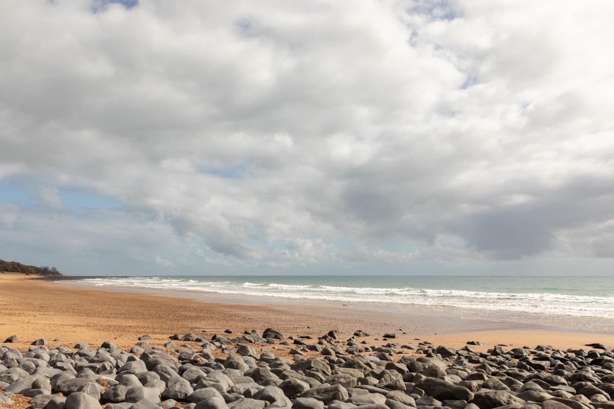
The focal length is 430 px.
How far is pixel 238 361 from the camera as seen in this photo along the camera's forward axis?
7477 mm

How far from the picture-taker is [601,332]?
14.7 meters

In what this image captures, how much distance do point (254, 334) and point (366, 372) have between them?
202 inches

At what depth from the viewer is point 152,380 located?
5957 mm

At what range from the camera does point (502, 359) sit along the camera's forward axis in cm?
958

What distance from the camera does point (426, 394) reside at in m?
6.18

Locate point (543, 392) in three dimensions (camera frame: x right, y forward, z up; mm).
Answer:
(3301, 5969, -2629)

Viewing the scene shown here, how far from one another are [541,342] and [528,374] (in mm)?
5727

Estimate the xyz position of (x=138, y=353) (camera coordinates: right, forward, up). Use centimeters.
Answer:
(-345, 873, -304)

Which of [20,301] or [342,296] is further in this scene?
[342,296]

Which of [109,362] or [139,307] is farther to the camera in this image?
[139,307]

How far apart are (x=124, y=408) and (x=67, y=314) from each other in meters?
13.8

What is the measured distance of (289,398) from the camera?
5.76 meters

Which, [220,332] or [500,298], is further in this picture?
[500,298]

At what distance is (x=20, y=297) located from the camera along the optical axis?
2489 cm

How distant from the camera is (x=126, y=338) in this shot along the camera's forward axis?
10.9m

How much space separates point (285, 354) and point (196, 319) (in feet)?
24.9

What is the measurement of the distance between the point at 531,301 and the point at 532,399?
2657cm

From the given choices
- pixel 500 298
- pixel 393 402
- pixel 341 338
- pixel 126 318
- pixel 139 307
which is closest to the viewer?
pixel 393 402

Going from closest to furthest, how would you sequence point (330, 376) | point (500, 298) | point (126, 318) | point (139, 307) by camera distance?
1. point (330, 376)
2. point (126, 318)
3. point (139, 307)
4. point (500, 298)

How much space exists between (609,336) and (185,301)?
70.5 ft

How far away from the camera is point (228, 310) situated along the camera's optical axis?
2070 cm

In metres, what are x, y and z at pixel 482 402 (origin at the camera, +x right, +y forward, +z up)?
(2.32, 5.66, -2.62)
